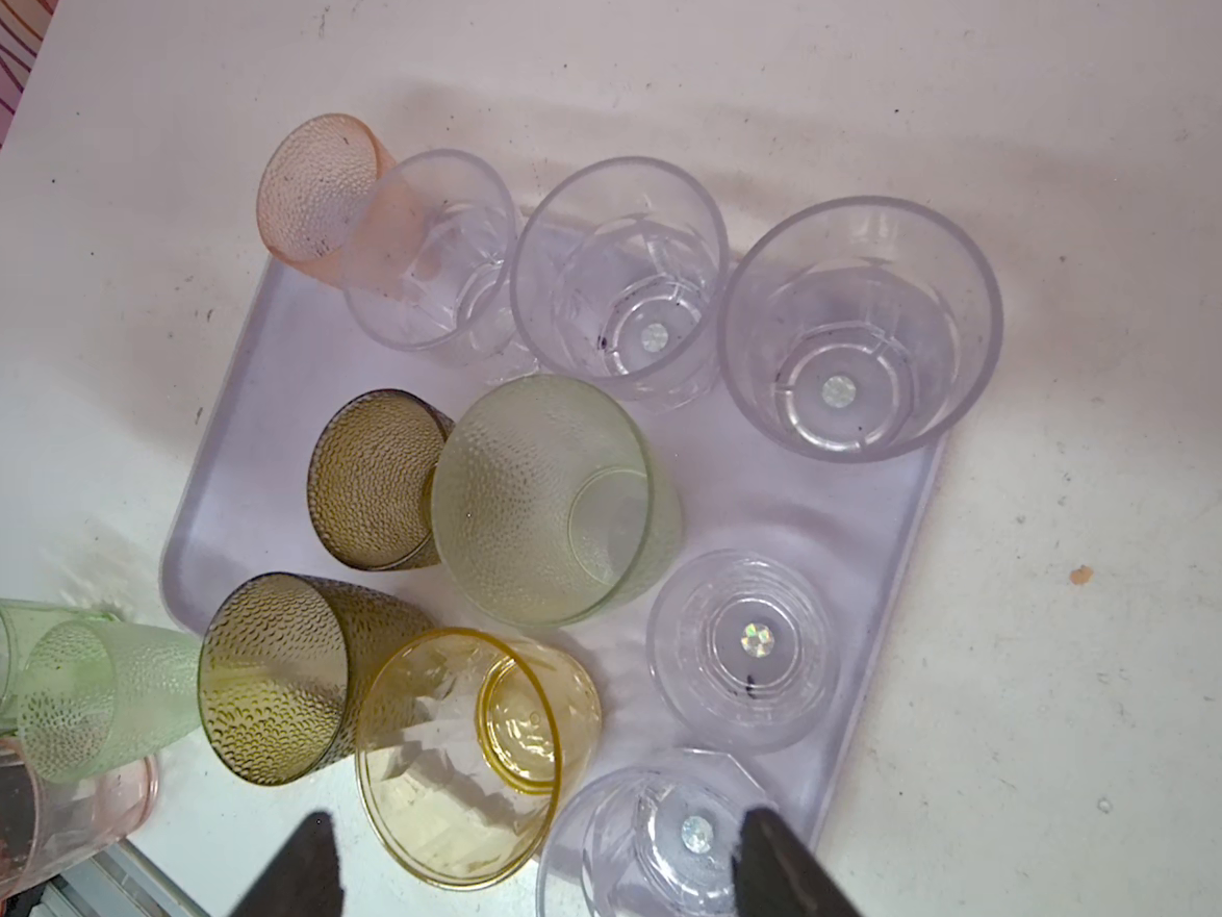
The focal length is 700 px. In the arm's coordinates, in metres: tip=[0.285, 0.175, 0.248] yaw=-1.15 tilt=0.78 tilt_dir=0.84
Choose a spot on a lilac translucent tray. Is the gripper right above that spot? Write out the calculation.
Lilac translucent tray: pixel (819, 515)
Where the gripper would land: (718, 693)
Error right in the image ~ 0.048 m
Error up in the image ~ 0.070 m
Image right, in the arm's axes = (cos(yaw), sin(yaw)) = (cos(-1.15), sin(-1.15)) = (0.408, -0.913)
Image up, in the arm's axes = (-sin(yaw), cos(yaw)) = (0.913, 0.408)
Move = error right * image right + error up * image up = 0.048 * (0.408, -0.913) + 0.070 * (0.913, 0.408) = (0.083, -0.015) m
Goal = tip + move = (0.285, 0.175) + (0.083, -0.015) = (0.368, 0.160) m
Length of the move = sqrt(0.083**2 + (-0.015)**2) = 0.084 m
Lined up (within 0.02 m)? 0.084 >= 0.02, so no
